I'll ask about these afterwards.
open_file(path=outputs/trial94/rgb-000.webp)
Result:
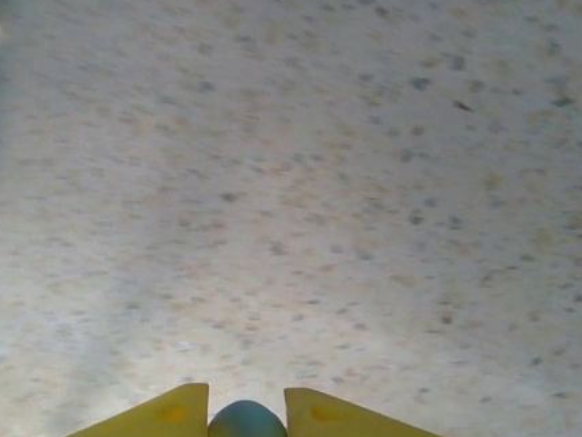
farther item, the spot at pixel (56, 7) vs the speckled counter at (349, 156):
the spot at pixel (56, 7)
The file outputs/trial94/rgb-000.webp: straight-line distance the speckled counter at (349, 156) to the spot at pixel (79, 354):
16.5 cm
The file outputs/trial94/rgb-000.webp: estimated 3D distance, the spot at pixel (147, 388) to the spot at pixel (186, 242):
7.0 cm
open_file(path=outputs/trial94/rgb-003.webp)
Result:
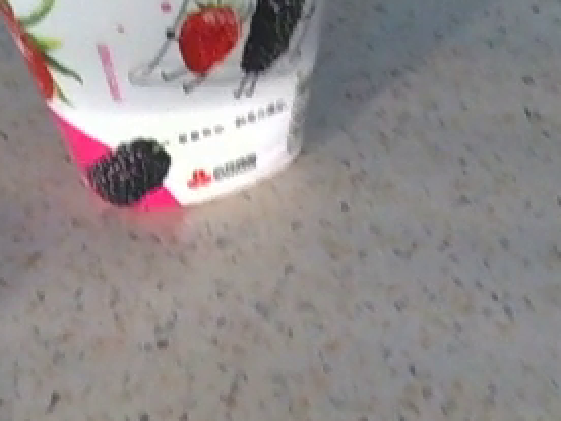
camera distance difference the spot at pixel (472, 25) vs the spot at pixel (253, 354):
8.7 cm
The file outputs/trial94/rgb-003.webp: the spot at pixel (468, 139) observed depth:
23.8 cm
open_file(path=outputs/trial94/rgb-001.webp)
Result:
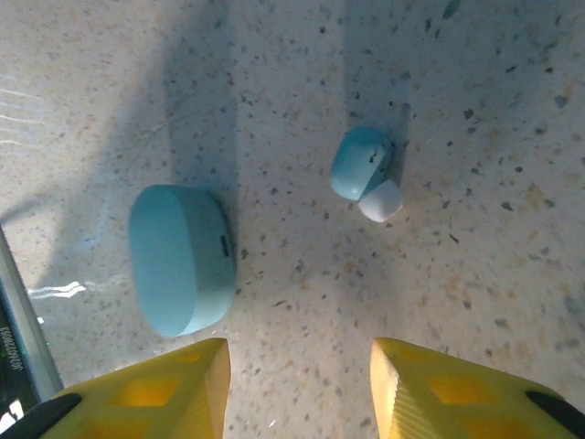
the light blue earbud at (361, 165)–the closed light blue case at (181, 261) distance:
7.2 cm
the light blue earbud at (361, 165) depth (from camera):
9.8 cm
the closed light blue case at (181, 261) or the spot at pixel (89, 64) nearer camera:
the closed light blue case at (181, 261)
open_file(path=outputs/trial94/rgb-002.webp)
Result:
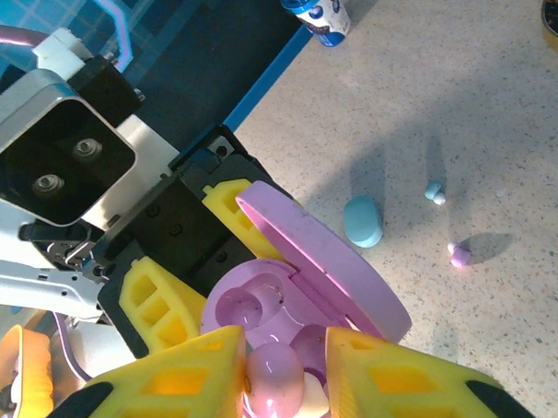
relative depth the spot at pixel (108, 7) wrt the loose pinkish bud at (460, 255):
22.6 cm
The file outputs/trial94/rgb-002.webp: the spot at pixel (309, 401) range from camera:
8.8 cm
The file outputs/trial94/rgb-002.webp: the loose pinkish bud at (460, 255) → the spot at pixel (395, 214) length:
9.2 cm
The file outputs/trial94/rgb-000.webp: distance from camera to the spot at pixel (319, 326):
16.4 cm
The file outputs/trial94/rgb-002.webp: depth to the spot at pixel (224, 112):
74.3 cm
